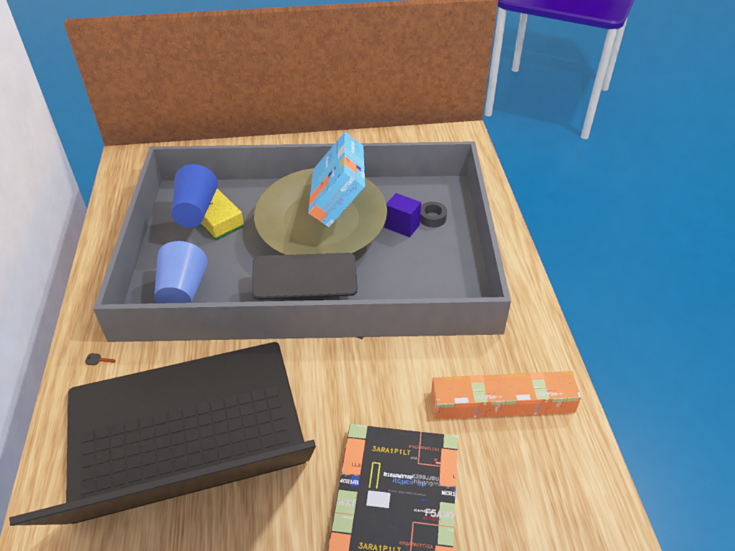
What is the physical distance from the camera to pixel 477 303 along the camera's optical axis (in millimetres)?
990

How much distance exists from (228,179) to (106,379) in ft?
1.587

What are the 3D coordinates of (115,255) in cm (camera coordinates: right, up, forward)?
(-39.0, 3.2, 106.1)

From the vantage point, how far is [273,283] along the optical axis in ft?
3.445

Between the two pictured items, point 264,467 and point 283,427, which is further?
point 283,427

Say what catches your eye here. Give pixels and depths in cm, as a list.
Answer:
- box [336, 179]: 104.0 cm
- block [403, 214]: 116.4 cm

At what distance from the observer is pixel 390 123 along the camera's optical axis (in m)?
1.474

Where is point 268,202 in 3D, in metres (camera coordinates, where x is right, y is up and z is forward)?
(-0.171, 0.126, 1.186)

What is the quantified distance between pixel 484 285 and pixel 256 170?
48.9cm

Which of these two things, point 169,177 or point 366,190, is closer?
point 366,190

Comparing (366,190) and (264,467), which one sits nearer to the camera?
(264,467)

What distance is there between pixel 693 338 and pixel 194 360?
1476mm

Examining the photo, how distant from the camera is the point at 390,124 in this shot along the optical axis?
147.6 cm

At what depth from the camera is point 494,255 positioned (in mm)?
1058

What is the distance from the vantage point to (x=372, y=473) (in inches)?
33.91

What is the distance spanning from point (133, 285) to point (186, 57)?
0.482 meters

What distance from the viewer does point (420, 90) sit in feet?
4.680

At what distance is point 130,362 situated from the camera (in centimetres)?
100.9
